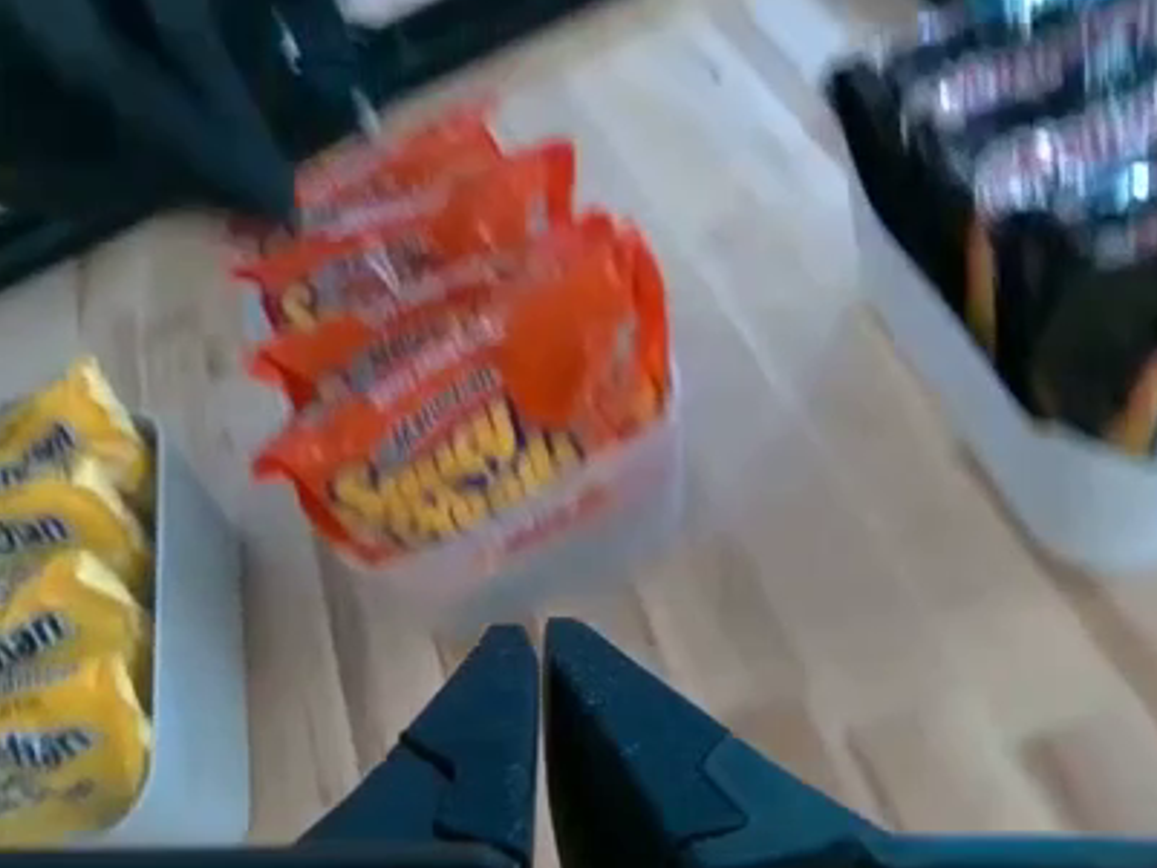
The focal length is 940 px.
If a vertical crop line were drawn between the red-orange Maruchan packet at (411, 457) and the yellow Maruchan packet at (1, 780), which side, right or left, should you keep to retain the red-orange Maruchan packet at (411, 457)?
right
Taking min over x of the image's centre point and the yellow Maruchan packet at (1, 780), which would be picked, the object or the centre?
the object
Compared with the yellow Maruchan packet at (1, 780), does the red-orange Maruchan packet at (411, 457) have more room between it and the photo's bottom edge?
yes
